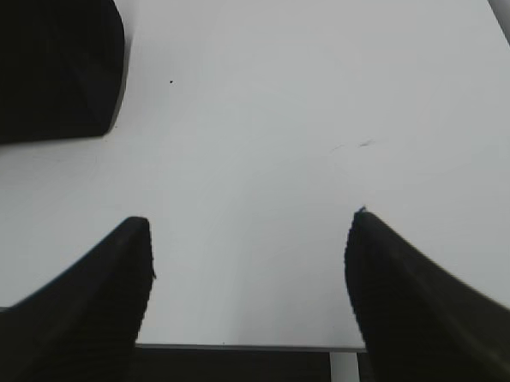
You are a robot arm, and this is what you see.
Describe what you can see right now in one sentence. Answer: I see a mostly bare white surface with a few small dark marks, a dark object at the upper left, and two dark gripper fingers reaching in from the bottom corners.
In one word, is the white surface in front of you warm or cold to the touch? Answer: Unknown
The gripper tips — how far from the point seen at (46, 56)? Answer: The gap is 29.2 cm.
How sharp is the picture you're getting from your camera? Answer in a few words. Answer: Slightly soft and grainy
